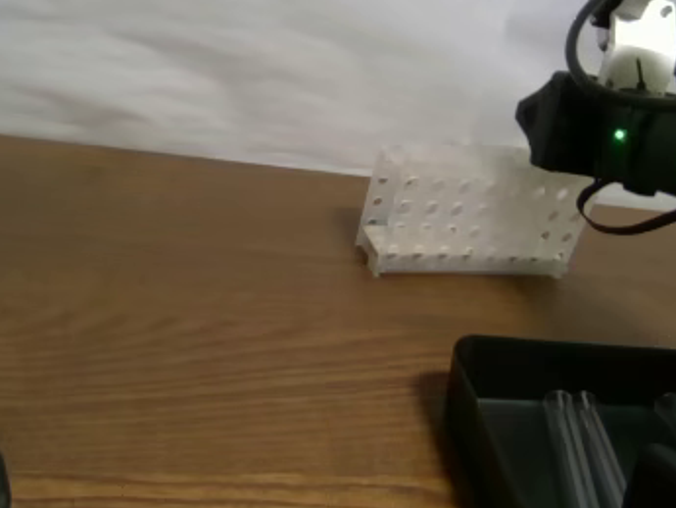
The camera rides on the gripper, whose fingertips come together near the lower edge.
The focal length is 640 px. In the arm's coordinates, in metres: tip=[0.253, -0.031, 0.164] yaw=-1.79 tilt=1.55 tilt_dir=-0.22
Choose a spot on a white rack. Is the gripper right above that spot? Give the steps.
White rack: at (461, 216)
Going straight down, the gripper lands: below the image
Gap right in the image ≈ 0.115 m
Gap up in the image ≈ 0.387 m
Image right, in the arm's axes = (cos(yaw), sin(yaw)) = (cos(-1.79), sin(-1.79)) = (-0.217, -0.976)
Image up, in the arm's axes = (-sin(yaw), cos(yaw)) = (0.976, -0.217)
Move = gap right × image right + gap up × image up = 0.115 × (-0.217, -0.976) + 0.387 × (0.976, -0.217) = (0.353, -0.196) m
New position = tip + move = (0.253, -0.031) + (0.353, -0.196) = (0.606, -0.227) m
Distance to move = √(0.353² + (-0.196)²) = 0.404 m
Lined up (within 0.02 m)? 0.404 ≥ 0.02, so no
